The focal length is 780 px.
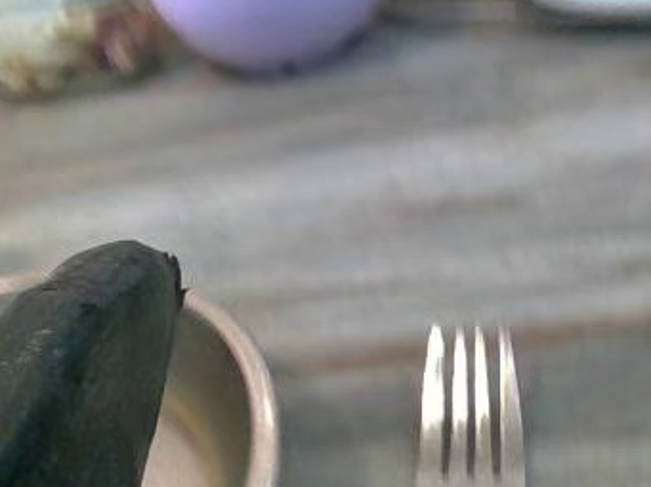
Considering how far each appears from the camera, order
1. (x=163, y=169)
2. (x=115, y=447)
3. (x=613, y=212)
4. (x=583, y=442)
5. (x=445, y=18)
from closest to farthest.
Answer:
(x=115, y=447)
(x=583, y=442)
(x=613, y=212)
(x=163, y=169)
(x=445, y=18)

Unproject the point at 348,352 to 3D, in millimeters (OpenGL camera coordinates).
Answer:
(6, -30, -214)

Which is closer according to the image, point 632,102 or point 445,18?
point 632,102

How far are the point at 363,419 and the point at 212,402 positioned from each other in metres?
0.037

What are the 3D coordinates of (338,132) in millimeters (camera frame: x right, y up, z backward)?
(6, 50, -347)

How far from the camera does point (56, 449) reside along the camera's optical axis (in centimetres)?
6.6

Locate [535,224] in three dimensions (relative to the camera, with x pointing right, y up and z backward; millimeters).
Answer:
(69, 6, -252)

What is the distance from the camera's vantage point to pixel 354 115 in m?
0.359

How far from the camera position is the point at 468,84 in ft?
1.183

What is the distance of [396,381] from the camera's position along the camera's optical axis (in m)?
0.200

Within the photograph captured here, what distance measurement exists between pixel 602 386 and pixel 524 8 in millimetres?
299

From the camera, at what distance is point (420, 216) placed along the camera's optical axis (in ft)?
0.891

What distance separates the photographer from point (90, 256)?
3.58 inches

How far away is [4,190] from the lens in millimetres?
372

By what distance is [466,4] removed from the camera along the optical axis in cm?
45.2

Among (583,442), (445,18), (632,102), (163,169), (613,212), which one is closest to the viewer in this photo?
(583,442)

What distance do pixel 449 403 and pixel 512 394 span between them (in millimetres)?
16

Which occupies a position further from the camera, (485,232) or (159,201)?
(159,201)

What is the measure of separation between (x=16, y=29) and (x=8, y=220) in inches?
5.74

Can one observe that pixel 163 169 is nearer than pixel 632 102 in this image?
No

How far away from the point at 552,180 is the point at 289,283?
0.102m

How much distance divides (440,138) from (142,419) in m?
0.252

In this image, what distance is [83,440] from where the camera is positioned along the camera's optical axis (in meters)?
0.070
